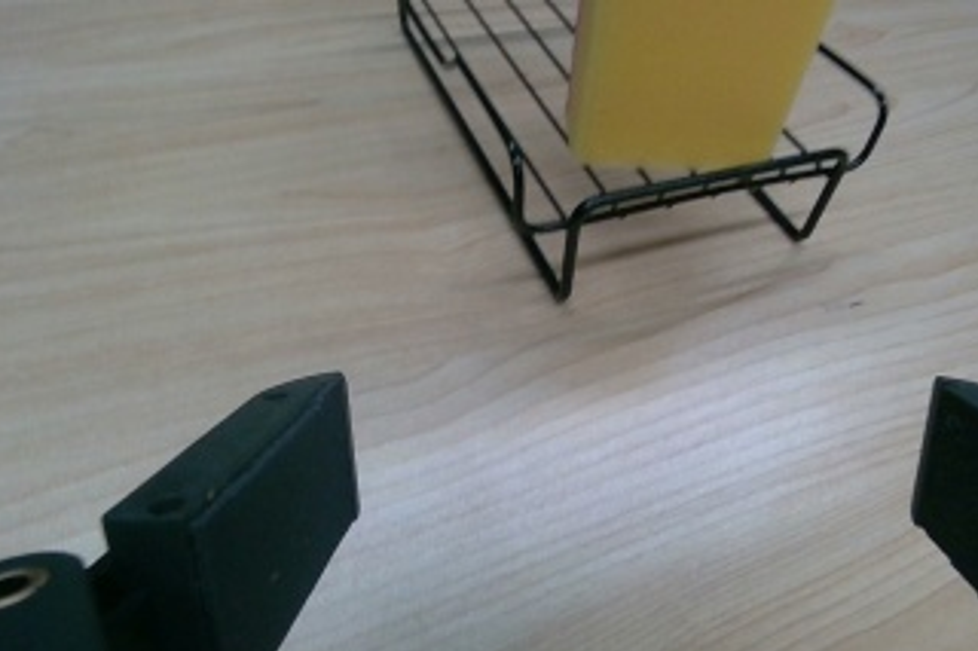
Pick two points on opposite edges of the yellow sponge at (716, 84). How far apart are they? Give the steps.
Real span ≈ 7.1 cm
Opposite edges: (573, 84), (799, 84)
Span in pixels = 799 − 573 = 226 px
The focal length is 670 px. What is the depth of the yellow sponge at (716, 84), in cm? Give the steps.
Depth = focal length × real span / span in pixels = 670 × 7.1 / 226 = 21.0 cm
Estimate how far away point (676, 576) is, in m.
0.18
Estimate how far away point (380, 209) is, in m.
0.25
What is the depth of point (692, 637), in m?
0.17
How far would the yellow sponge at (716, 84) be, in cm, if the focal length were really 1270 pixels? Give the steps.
Depth = focal length × real span / span in pixels = 1270 × 7.1 / 226 = 39.9 cm
